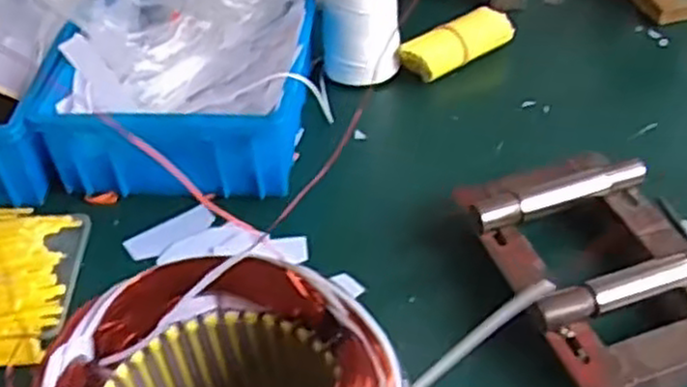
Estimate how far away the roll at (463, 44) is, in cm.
73.0
